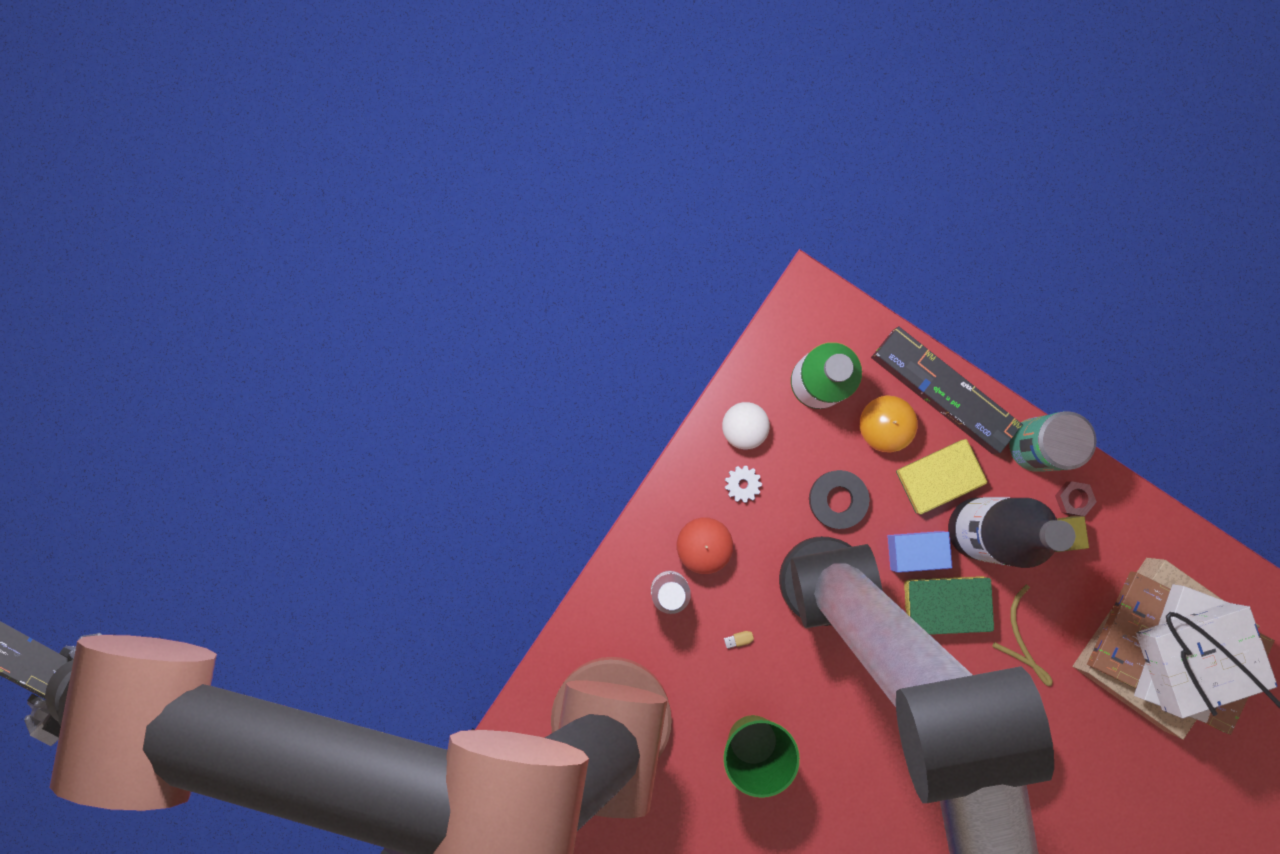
> Point (x=806, y=378) further away than point (x=833, y=114)?
No.
> Which one is closer up, point (x=960, y=416) or point (x=928, y=763)?
Point (x=928, y=763).
> Who's farther from the camera here, point (x=592, y=414) or the gear seen at (x=748, y=478)?
Point (x=592, y=414).
> How distant is the gear seen at (x=748, y=478) from the sponge seen at (x=941, y=476) in m?
0.23 meters.
> What distance is the sponge seen at (x=941, y=476) from the camera at in m?
1.53 meters.
